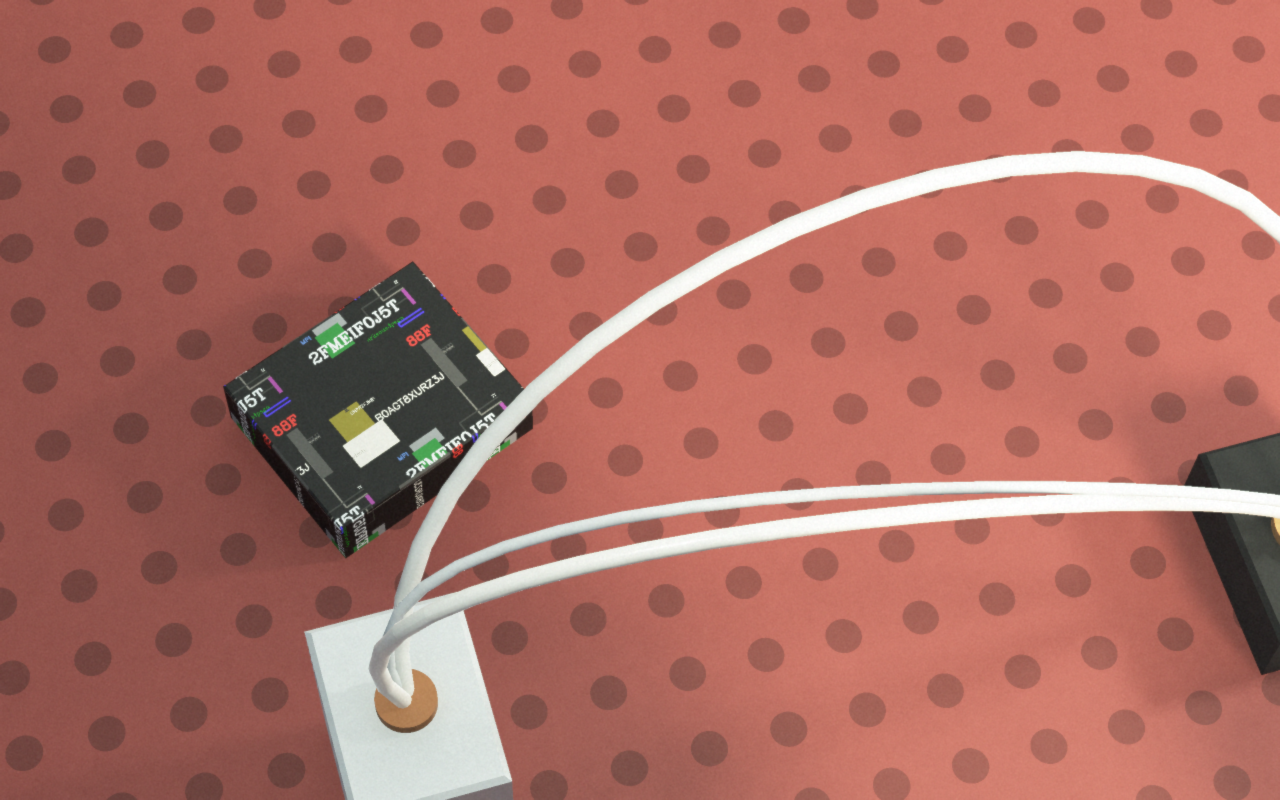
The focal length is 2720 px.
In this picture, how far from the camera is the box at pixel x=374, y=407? 101.3 cm
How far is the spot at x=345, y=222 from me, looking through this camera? 108.1 cm
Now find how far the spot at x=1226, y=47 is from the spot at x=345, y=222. 37.1 cm
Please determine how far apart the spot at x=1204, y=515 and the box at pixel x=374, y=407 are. 31.2 cm
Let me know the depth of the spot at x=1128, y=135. 110.8 cm
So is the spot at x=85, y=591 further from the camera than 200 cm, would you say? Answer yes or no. No
